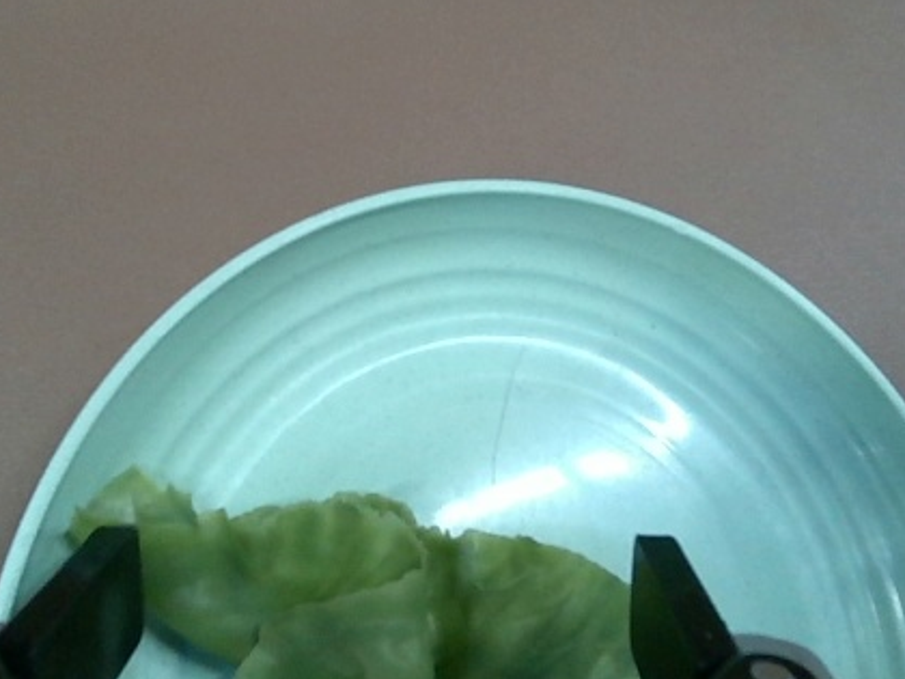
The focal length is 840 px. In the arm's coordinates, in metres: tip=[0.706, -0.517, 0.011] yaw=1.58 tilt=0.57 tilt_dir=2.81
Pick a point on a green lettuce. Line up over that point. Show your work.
Green lettuce: pixel (391, 639)
Spot straight below the gripper: (387, 575)
Error right in the image ≈ -0.001 m
Error up in the image ≈ -0.012 m
Image right, in the arm's axes = (cos(yaw), sin(yaw)) = (cos(1.58), sin(1.58)) = (-0.009, 1.000)
Image up, in the arm's axes = (-sin(yaw), cos(yaw)) = (-1.000, -0.009)
Move = error right * image right + error up * image up = -0.001 * (-0.009, 1.000) + (-0.012) * (-1.000, -0.009) = (0.012, -0.001) m
Goal = tip + move = (0.706, -0.517) + (0.012, -0.001) = (0.718, -0.518) m
Length of the move = sqrt(0.012^2 + (-0.001)^2) = 0.012 m
Already lined up (within 0.02 m)? 0.012 < 0.02, so yes
